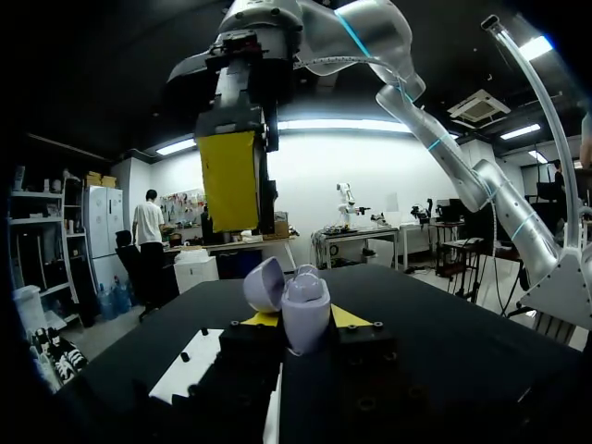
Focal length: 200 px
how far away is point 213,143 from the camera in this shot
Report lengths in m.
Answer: 0.060
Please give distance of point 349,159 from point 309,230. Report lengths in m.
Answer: 1.412
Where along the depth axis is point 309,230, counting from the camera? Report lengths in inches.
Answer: 122.2
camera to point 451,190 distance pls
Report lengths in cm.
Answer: 328.5
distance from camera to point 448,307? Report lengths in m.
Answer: 0.282
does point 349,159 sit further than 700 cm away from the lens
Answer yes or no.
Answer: no
